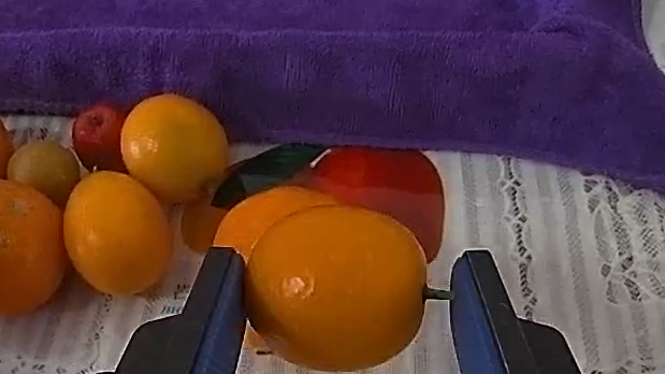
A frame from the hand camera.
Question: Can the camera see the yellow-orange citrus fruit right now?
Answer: yes

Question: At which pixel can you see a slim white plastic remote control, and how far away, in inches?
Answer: This photo doesn't show any slim white plastic remote control.

